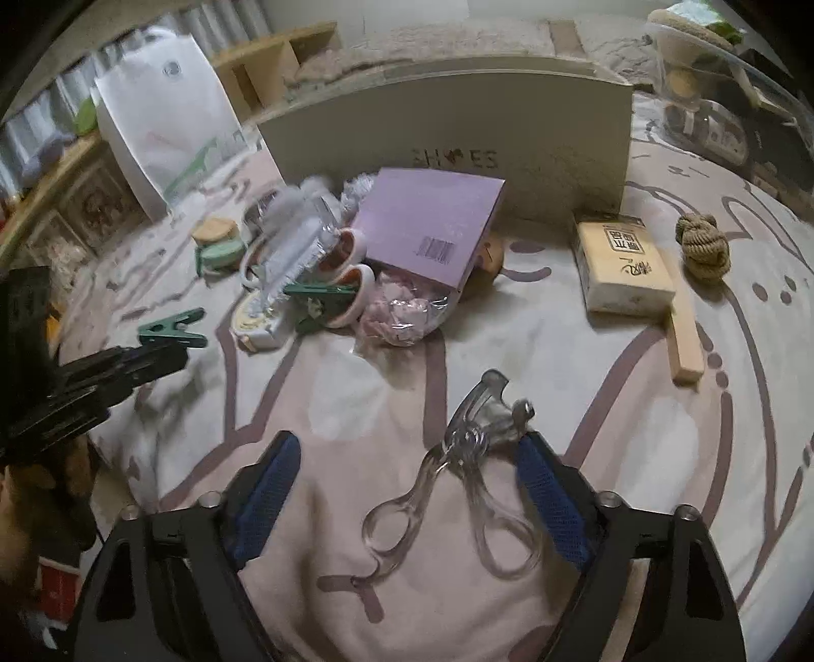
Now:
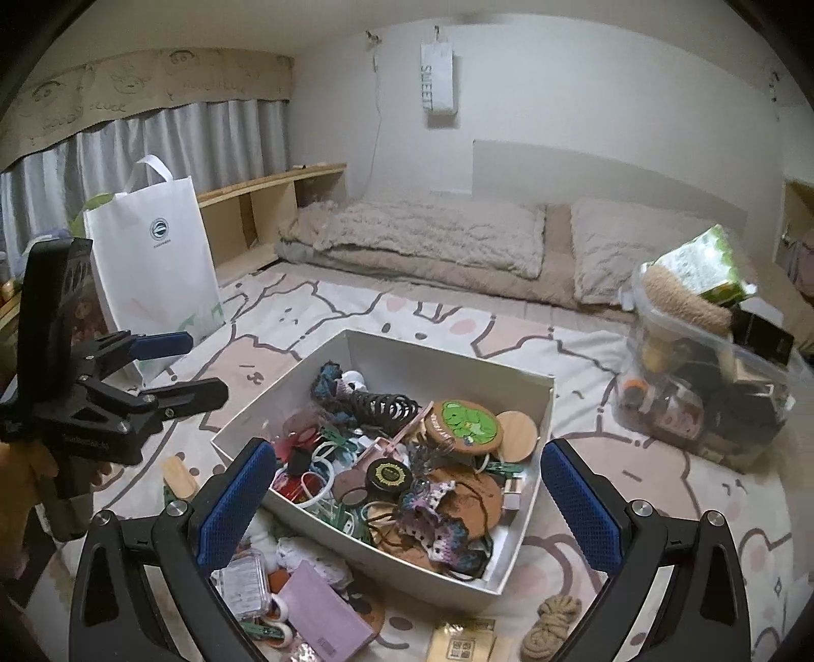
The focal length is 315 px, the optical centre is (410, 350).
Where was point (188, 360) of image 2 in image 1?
[216, 177]
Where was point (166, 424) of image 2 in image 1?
[197, 219]
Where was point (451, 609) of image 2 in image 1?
[584, 207]
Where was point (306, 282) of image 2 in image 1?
hidden
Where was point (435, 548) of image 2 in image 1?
hidden
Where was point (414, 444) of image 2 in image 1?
hidden
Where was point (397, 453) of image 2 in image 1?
hidden
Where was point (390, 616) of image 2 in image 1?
[510, 243]
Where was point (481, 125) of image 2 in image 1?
out of view
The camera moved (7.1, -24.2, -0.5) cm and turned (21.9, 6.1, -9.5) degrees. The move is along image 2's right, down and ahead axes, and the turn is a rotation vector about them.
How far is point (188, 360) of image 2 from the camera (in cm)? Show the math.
In image 1: (216, 177)
Lens distortion: too large to triangulate
Depth by eye ≈ 54.7 cm
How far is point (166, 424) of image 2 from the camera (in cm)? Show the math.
In image 1: (197, 219)
Lens distortion: too large to triangulate
Depth by eye ≈ 41.5 cm
